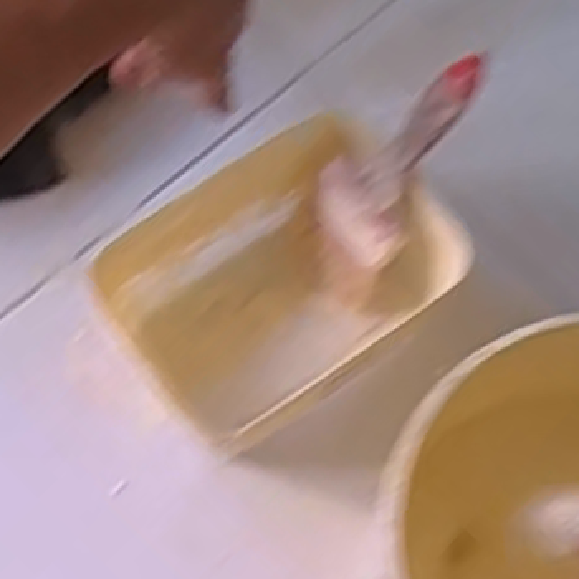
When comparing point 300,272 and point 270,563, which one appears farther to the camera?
point 300,272

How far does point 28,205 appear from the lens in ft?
2.25

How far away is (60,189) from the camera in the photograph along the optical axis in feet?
2.29

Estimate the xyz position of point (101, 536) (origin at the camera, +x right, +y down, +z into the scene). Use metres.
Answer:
(-0.114, 0.149, 0.615)

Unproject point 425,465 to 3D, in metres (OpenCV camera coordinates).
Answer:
(0.072, 0.093, 0.542)

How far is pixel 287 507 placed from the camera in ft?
2.03

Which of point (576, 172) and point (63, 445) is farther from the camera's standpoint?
point (576, 172)

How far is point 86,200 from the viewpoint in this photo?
2.281ft

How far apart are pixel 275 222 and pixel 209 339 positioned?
0.304 ft

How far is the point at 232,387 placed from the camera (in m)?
0.64

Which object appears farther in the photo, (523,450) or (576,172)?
(576,172)

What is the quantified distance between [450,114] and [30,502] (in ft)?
1.10

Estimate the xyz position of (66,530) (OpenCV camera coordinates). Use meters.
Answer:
(-0.135, 0.146, 0.617)

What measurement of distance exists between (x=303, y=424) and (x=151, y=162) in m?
0.21

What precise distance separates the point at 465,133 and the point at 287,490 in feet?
0.90

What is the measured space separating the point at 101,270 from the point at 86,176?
0.11 meters

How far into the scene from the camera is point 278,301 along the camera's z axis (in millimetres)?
667

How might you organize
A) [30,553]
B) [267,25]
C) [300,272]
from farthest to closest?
[267,25] → [300,272] → [30,553]

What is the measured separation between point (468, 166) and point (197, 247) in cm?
19.0

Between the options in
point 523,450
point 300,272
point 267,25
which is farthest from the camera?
point 267,25

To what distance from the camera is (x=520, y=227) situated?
2.258 feet

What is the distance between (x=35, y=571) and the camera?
0.61 m

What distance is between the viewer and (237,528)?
61.8cm
